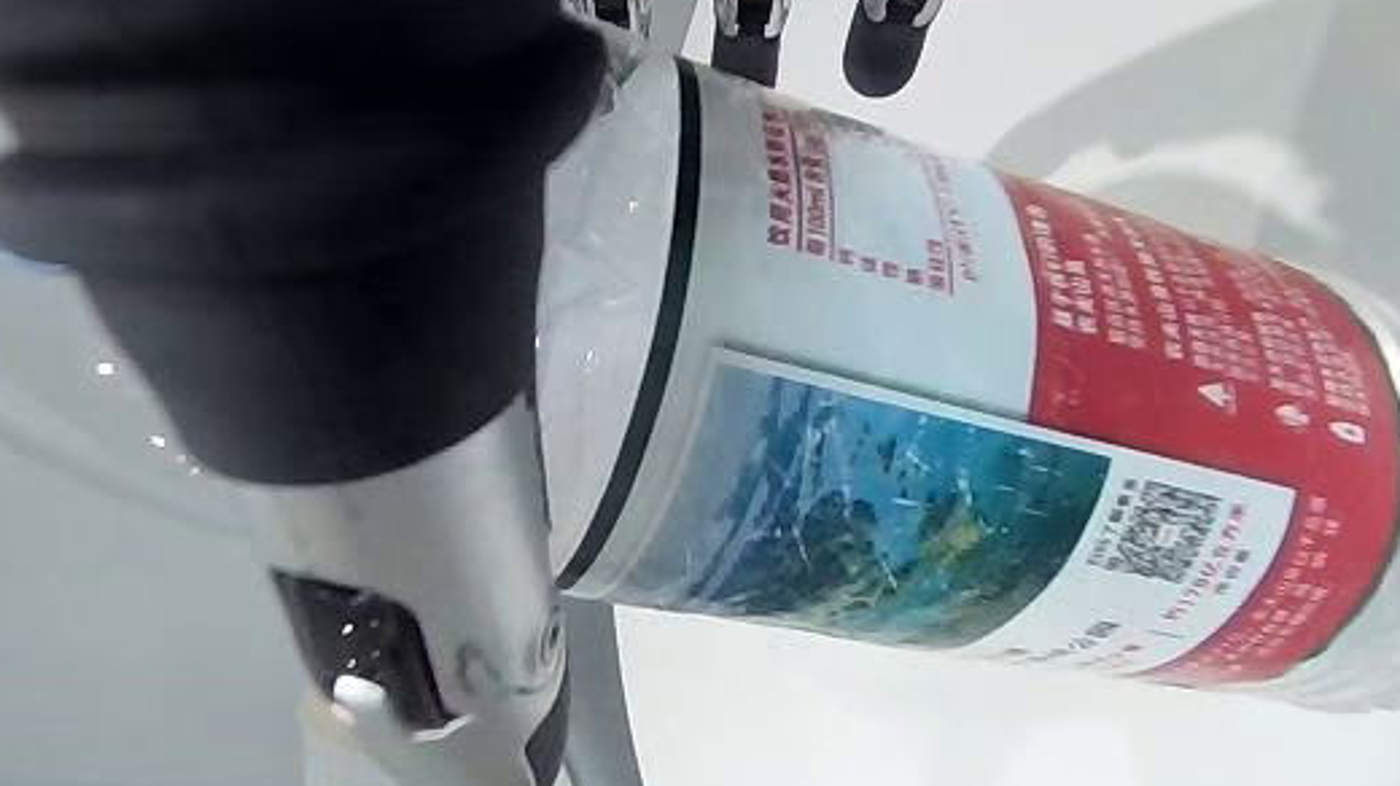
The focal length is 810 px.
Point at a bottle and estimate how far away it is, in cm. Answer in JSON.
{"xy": [873, 388], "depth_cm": 9.1}
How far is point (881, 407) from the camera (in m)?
0.092
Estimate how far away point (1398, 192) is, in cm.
13.7
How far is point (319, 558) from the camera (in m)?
0.069
